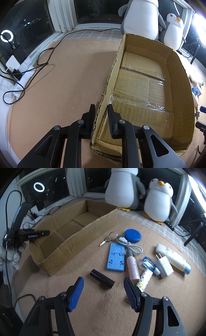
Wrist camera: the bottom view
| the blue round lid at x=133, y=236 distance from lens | 21 cm. |
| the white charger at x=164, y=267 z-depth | 14 cm. |
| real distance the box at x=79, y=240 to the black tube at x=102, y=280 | 10 cm. |
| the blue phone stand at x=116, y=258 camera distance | 18 cm. |
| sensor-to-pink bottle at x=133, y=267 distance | 15 cm. |
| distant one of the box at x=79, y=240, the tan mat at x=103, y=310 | The box. |
